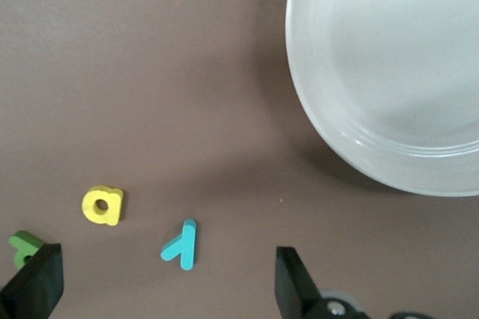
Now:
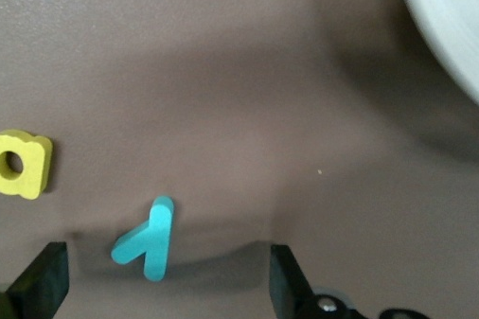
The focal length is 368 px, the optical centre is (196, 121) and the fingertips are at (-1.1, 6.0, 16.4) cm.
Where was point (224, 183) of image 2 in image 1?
[225, 209]
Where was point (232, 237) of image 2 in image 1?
[232, 240]
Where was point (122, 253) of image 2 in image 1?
[167, 254]
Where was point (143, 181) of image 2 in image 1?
[177, 211]
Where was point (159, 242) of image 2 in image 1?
[189, 246]
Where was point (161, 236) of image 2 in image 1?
[189, 242]
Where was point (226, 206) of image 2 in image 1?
[227, 223]
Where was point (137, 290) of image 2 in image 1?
[176, 276]
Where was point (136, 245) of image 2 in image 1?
[175, 249]
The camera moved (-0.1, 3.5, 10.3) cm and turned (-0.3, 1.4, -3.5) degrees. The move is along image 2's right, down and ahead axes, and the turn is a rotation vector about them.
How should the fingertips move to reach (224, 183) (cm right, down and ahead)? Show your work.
Same point in image 1: (225, 209)
Lens distortion: small, but the shift is too small to rely on once the turn is undone
Depth ~ 14.6 cm
Right of the camera = (x - centre x) * depth / focal length = (224 - 196) * 14.6 / 368 = 1.1 cm
Down from the camera = (y - centre y) * depth / focal length = (183 - 121) * 14.6 / 368 = 2.5 cm
From the fingertips = (right, down, depth) - fingertips = (1.1, 2.5, 14.6) - (-1.1, 6.0, 16.4) = (2.2, -3.5, -1.8) cm
If I closed now, would that point be between the fingertips? no
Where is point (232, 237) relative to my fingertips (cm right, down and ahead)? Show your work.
Same point in image 1: (232, 240)
Lens distortion: small
Corrected for the turn = (232, 240) rotated by (0.3, -1.4, 3.5) degrees = (216, 239)
Parallax in x = 216 - 232 = -16 px
Pixels from centre = 216 - 196 = 20 px
Depth = (focal length * move right - pixels from centre * move ahead) / parallax = (368 * (-0.1) - 20 * 10.3) / (-16) = (-36.8 - 206) / (-16) = -242.8 / (-16) = 15.2 cm
Right of the camera = (x - centre x) * depth / focal length = (232 - 196) * 15.2 / 368 = 1.5 cm
Down from the camera = (y - centre y) * depth / focal length = (237 - 121) * 15.2 / 368 = 4.8 cm
From the fingertips = (right, down, depth) - fingertips = (1.5, 4.8, 15.2) - (-1.1, 6.0, 16.4) = (2.6, -1.2, -1.2) cm
If I closed now, would that point be between the fingertips? maybe
